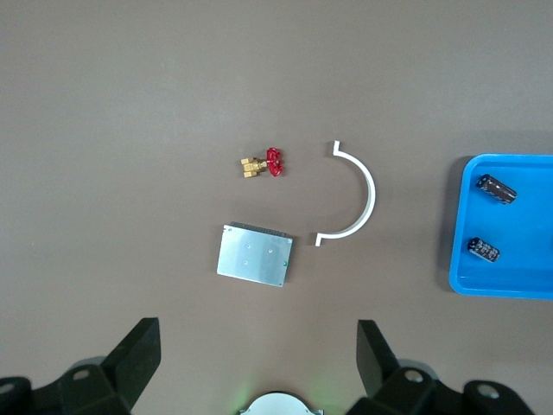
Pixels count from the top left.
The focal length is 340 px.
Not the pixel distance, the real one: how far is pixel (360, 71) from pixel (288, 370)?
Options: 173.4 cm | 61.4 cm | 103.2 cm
61.4 cm
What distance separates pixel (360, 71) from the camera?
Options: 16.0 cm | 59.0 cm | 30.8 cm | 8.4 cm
59.0 cm
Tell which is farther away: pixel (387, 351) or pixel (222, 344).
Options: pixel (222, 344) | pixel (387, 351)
pixel (222, 344)
